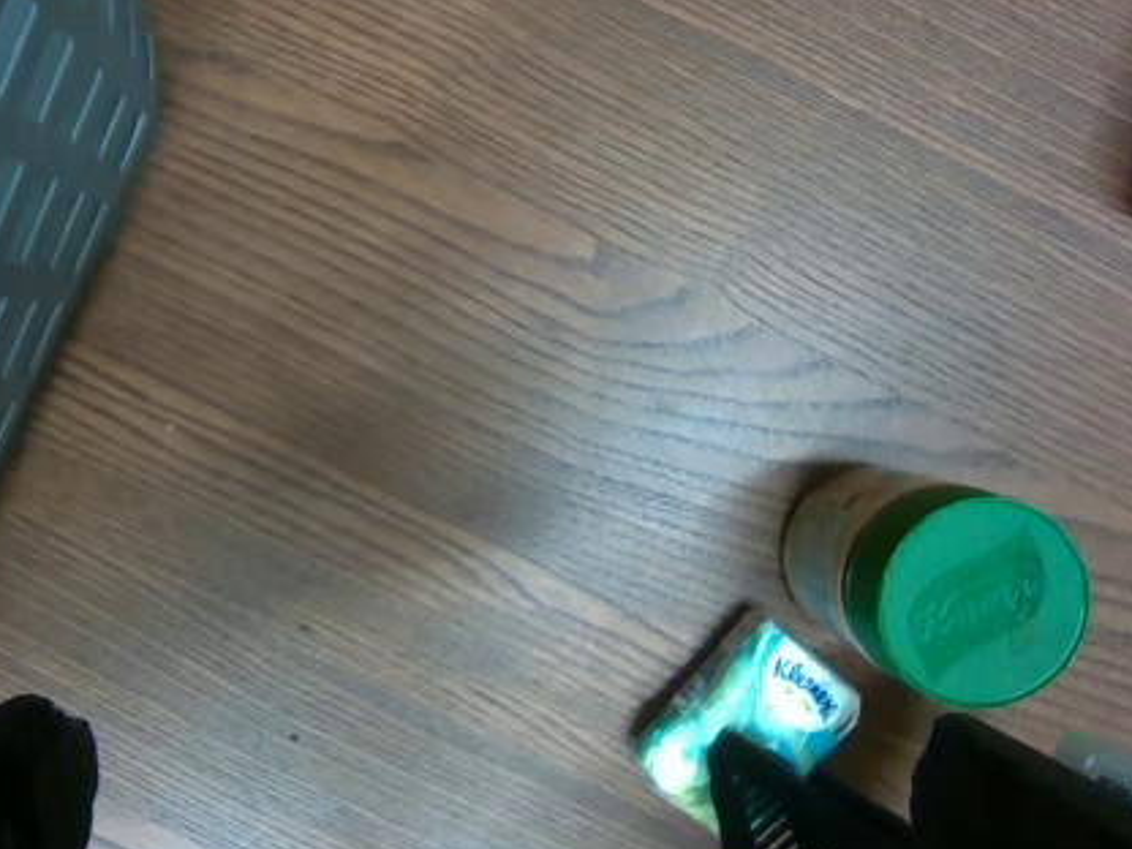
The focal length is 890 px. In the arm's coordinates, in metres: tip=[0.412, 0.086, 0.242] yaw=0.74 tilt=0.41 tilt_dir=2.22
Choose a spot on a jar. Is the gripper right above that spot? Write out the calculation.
Jar: pixel (934, 570)
Going straight down, the gripper lands at: (465, 494)
Gap right in the image: about 0.139 m
Gap up in the image: about -0.012 m
Image right, in the arm's axes = (cos(yaw), sin(yaw)) = (cos(0.74), sin(0.74)) = (0.738, 0.674)
Image up, in the arm's axes = (-sin(yaw), cos(yaw)) = (-0.674, 0.738)
Move = gap right * image right + gap up * image up = 0.139 * (0.738, 0.674) + (-0.012) * (-0.674, 0.738) = (0.111, 0.085) m
Goal = tip + move = (0.412, 0.086) + (0.111, 0.085) = (0.523, 0.171) m
Length of the move = sqrt(0.111^2 + 0.085^2) = 0.140 m
Lined up (within 0.02 m)? 0.140 >= 0.02, so no
